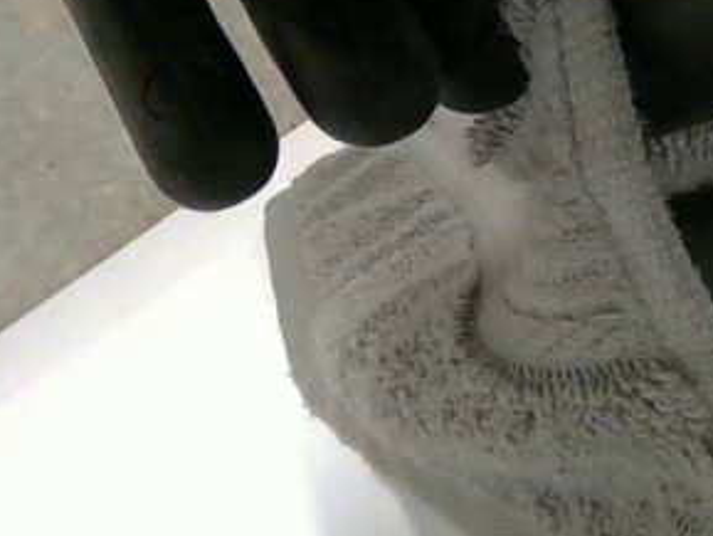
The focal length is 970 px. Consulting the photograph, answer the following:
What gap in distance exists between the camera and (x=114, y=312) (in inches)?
20.84

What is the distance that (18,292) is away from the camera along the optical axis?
2.093 ft

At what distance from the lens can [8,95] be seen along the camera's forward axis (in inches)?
23.75

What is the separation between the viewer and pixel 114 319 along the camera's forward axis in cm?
51.6
